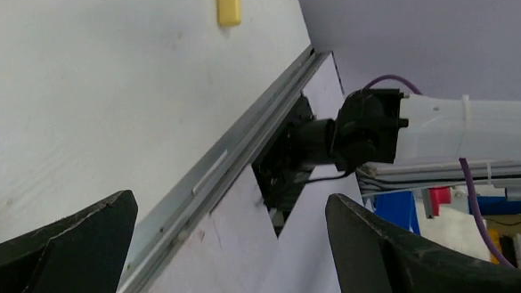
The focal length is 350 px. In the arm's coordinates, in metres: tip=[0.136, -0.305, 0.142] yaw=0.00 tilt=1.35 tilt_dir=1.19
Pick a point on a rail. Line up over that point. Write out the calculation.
Rail: pixel (232, 167)
Going straight down, the gripper lands at: (57, 214)
Offset right in the picture ≈ 0.190 m
Offset up in the picture ≈ 0.067 m
Picture right, in the arm's axes = (cos(yaw), sin(yaw)) = (cos(0.00), sin(0.00)) = (1.000, 0.000)
Picture up, in the arm's axes = (-sin(yaw), cos(yaw)) = (0.000, 1.000)
Move = offset right · picture right + offset up · picture up = 0.190 · (1.000, 0.000) + 0.067 · (0.000, 1.000) = (0.190, 0.067) m
New position = tip + move = (0.136, -0.305) + (0.190, 0.067) = (0.326, -0.238) m
Distance to move = √(0.190² + 0.067²) = 0.201 m
Lined up before moving (within 0.02 m)? 0.201 ≥ 0.02, so no
